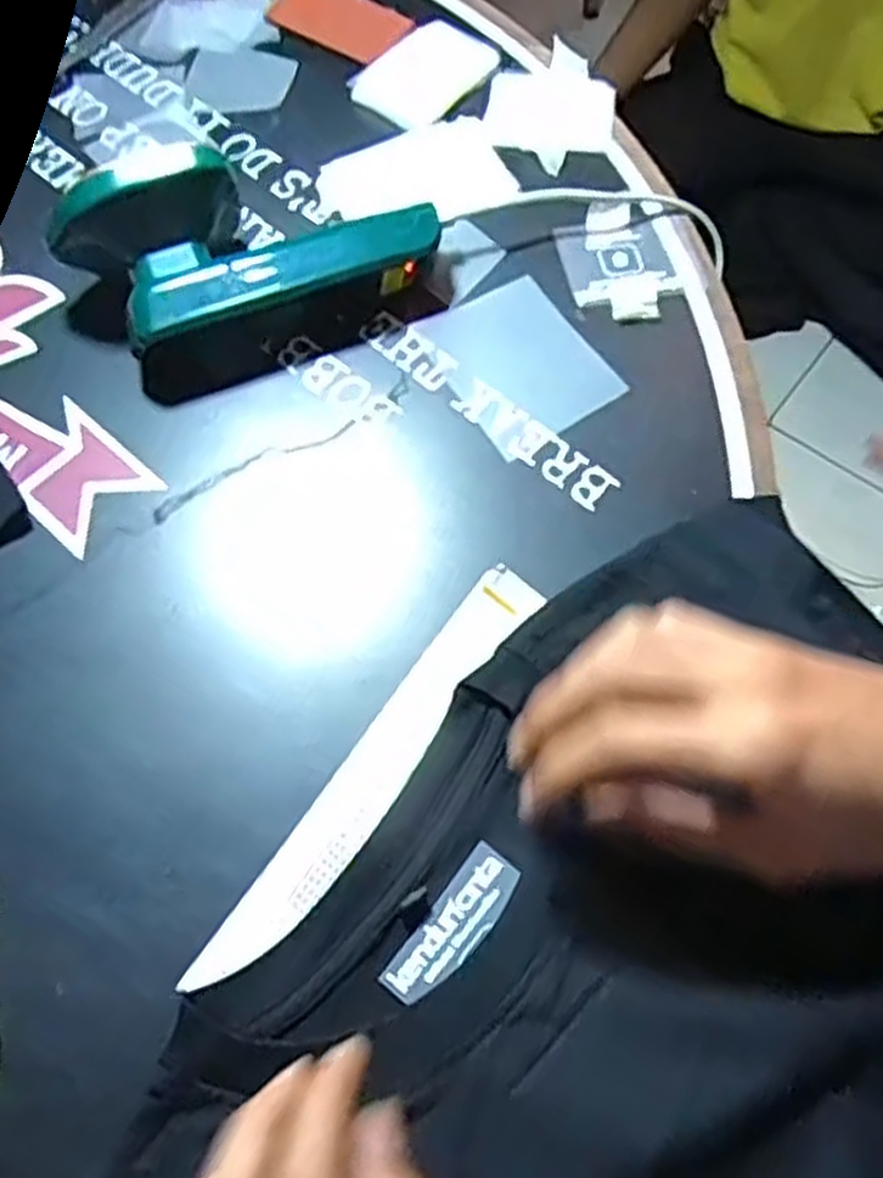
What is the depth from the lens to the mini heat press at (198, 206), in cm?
47.4
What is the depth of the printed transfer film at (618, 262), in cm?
51.3
